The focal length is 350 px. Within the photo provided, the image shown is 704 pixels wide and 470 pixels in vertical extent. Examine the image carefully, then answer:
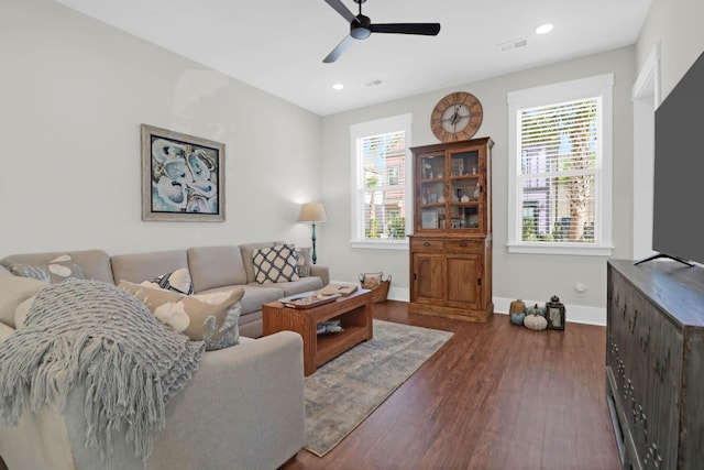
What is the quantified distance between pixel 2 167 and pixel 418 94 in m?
4.23

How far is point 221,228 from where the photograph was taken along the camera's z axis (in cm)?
403

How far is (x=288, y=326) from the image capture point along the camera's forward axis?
2506mm

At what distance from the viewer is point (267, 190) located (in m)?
4.60

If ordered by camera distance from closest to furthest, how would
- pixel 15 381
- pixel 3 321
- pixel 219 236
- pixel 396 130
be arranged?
1. pixel 15 381
2. pixel 3 321
3. pixel 219 236
4. pixel 396 130

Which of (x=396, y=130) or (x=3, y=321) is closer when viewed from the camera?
(x=3, y=321)

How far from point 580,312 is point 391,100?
11.5 ft

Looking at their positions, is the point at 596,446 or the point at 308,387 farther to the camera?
the point at 308,387

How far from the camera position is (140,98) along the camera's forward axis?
3.23 metres

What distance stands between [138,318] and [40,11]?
9.66 ft

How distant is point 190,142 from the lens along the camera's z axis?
3641mm

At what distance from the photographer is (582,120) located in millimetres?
3684

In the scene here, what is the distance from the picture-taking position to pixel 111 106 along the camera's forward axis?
9.97 feet

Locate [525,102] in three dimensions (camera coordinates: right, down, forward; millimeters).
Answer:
(1961, -1494, 3920)

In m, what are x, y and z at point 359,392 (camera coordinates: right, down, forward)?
(0.05, 1.01, 2.22)

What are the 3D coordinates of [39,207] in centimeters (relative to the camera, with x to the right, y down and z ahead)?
(-238, -21, 263)

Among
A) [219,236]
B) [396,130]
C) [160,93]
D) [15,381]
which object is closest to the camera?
[15,381]

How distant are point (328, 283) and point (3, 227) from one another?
2.91 m

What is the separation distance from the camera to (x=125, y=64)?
10.2 feet

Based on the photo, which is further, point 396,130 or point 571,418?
point 396,130

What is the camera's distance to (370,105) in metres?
5.03

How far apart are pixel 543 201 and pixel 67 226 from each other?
4590mm

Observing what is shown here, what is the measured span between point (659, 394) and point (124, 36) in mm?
4237
